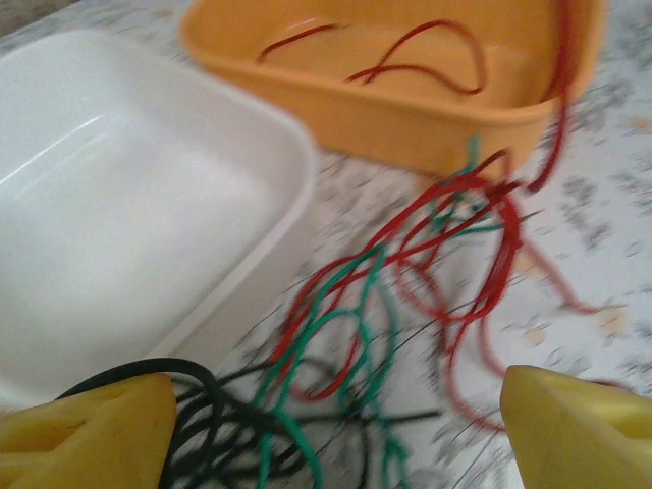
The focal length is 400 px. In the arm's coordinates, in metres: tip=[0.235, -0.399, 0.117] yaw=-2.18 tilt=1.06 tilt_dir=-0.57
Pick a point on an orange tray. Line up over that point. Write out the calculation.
Orange tray: at (408, 117)
Spot straight below the gripper: (353, 449)
Error right in the image ≈ 0.037 m
Error up in the image ≈ 0.144 m
Image right, in the arm's axes = (cos(yaw), sin(yaw)) = (cos(-2.18), sin(-2.18)) = (-0.572, -0.820)
Image up, in the arm's axes = (-sin(yaw), cos(yaw)) = (0.820, -0.572)
Move = error right · image right + error up · image up = 0.037 · (-0.572, -0.820) + 0.144 · (0.820, -0.572) = (0.097, -0.113) m
New position = tip + move = (0.235, -0.399) + (0.097, -0.113) = (0.332, -0.512) m
Distance to move = √(0.097² + (-0.113)²) = 0.149 m
Lined up already (within 0.02 m)? 0.149 ≥ 0.02, so no
